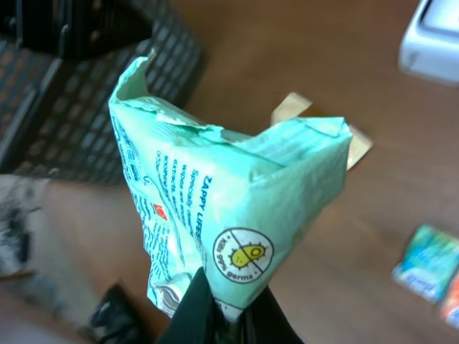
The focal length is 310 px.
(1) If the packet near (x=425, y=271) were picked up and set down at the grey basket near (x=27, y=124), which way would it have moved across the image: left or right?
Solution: Left
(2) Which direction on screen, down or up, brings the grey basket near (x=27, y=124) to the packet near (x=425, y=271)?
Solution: Down
